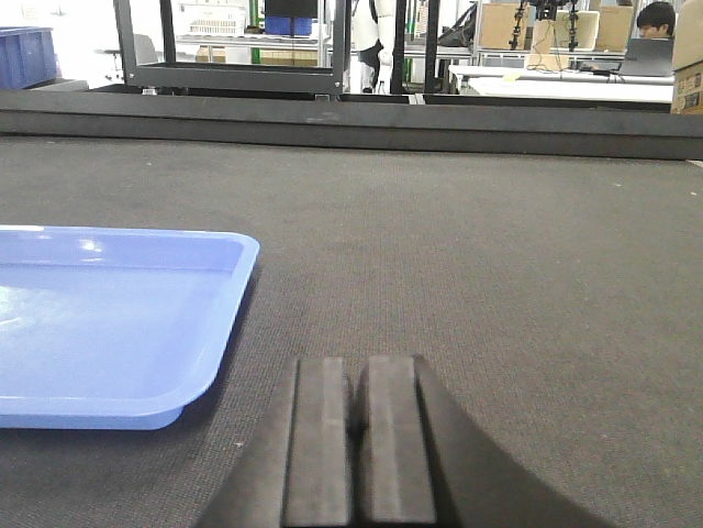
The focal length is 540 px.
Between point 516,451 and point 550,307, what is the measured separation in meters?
0.182

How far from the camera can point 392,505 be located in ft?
0.236

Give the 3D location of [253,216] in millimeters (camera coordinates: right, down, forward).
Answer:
(-121, -37, 672)

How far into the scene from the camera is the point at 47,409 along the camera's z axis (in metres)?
0.294

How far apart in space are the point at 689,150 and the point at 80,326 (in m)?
0.961

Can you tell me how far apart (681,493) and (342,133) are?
78.6 centimetres

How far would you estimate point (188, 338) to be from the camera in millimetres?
407

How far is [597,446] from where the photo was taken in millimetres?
313

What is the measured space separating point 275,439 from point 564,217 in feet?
2.149

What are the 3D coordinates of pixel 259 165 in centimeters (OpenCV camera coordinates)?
(-15.3, -13.6, 91.6)

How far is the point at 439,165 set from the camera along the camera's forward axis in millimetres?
919

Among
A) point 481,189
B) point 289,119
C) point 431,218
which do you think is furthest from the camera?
point 289,119

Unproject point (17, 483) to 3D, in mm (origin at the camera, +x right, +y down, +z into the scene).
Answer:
(-172, 122, 282)

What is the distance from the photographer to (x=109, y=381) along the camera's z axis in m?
0.360

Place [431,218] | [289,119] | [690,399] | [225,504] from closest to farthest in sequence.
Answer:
1. [225,504]
2. [690,399]
3. [431,218]
4. [289,119]

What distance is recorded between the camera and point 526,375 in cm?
37.5

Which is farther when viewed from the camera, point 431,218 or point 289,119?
point 289,119

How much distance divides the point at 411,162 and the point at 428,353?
1.937 ft

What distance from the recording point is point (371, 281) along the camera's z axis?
19.93 inches

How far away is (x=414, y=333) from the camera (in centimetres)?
42.1

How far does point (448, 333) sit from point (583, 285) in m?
0.165

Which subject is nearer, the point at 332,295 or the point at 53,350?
the point at 53,350

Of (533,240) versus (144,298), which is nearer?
(144,298)
